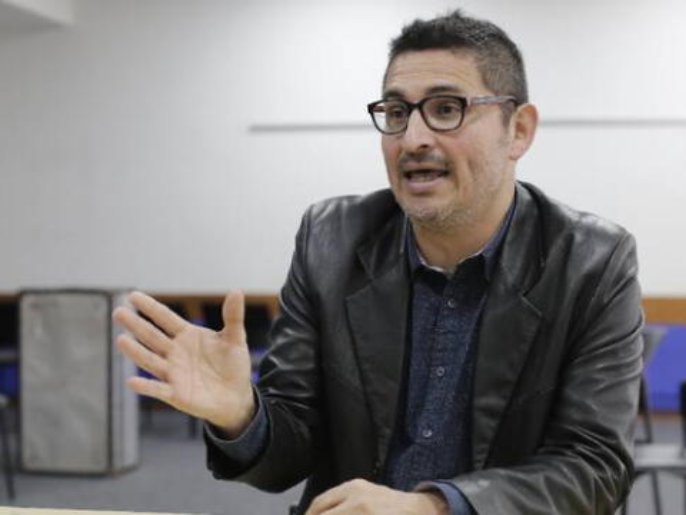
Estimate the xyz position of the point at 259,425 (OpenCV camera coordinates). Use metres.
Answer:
(-0.13, 0.27, 1.51)

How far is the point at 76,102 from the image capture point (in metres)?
7.88

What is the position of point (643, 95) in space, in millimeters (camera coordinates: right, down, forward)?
(2256, -1217, 7030)

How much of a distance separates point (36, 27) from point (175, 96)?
1.32 meters

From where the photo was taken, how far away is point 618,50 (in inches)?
278

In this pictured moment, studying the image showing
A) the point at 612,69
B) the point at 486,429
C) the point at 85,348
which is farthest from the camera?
the point at 612,69

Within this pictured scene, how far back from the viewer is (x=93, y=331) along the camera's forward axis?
198 inches

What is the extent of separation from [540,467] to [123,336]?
0.65 m

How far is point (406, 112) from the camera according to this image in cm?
162

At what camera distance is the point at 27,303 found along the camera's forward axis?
512 centimetres

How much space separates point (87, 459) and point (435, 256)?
12.5ft

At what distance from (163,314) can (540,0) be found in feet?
20.8

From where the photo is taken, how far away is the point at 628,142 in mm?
7020

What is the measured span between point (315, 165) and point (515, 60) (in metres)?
5.83

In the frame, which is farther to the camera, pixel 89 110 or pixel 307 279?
pixel 89 110

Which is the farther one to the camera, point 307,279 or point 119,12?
point 119,12

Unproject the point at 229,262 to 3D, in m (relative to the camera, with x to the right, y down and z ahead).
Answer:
(-0.90, 0.04, 7.60)

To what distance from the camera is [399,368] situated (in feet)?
5.47

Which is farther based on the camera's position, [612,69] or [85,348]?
[612,69]

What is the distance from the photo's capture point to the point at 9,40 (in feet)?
26.1

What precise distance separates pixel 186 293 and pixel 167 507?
330cm

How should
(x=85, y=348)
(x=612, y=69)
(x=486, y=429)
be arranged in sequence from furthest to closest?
(x=612, y=69)
(x=85, y=348)
(x=486, y=429)

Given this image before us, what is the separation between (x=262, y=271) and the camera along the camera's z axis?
7.52m
